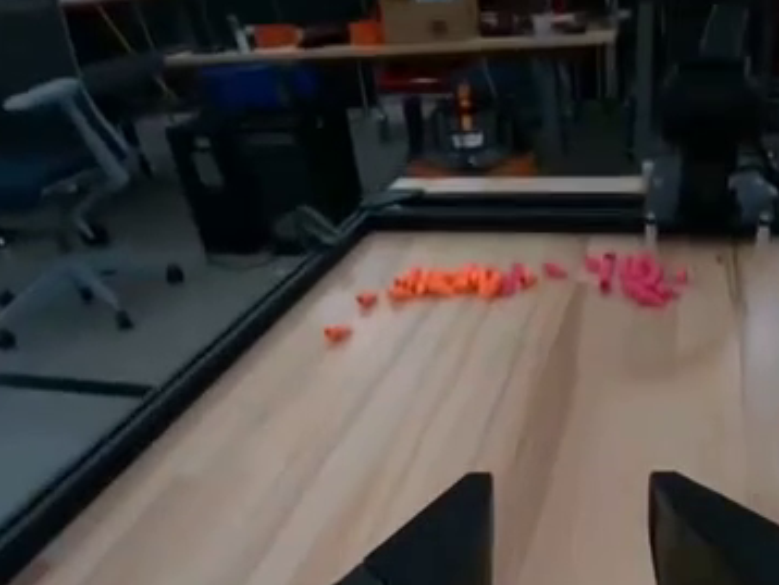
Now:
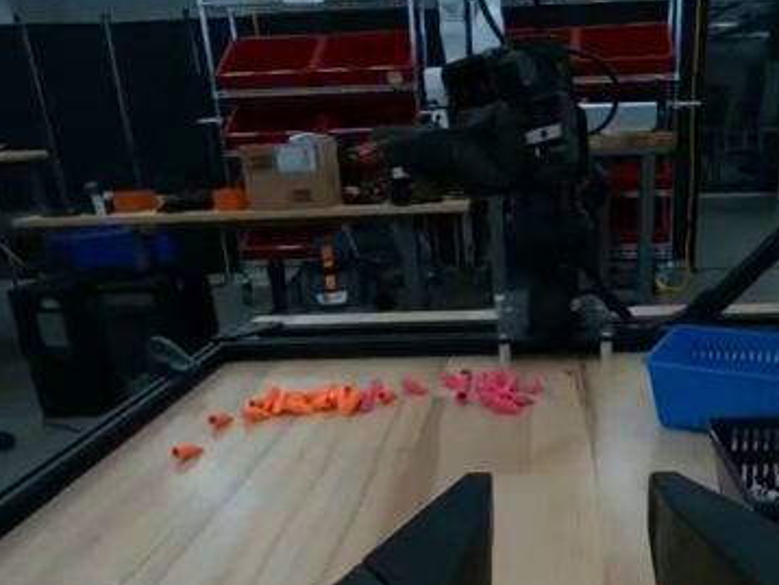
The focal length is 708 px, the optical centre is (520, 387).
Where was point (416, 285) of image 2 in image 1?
[554, 126]
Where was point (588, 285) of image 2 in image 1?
[749, 160]
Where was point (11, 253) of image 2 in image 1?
[166, 87]
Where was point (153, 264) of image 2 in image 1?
[294, 101]
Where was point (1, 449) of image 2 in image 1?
[172, 282]
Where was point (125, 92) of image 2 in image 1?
out of view
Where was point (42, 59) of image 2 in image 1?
out of view
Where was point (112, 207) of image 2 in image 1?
[254, 43]
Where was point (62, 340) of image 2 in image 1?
[215, 179]
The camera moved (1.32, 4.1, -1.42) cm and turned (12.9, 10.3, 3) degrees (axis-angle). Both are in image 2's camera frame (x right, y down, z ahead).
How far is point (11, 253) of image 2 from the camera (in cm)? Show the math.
Same point in image 1: (166, 87)
Lens distortion: small
With the camera's turn undone = (166, 87) rotated by (-12.9, -10.3, -3) degrees = (9, 261)
Disparity in y = 261 - 253 = 8 px, too small to triangulate
Depth by eye: about 349.1 cm
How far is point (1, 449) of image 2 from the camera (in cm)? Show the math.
Same point in image 1: (172, 282)
Lens distortion: too large to triangulate
Depth by eye: about 252.0 cm
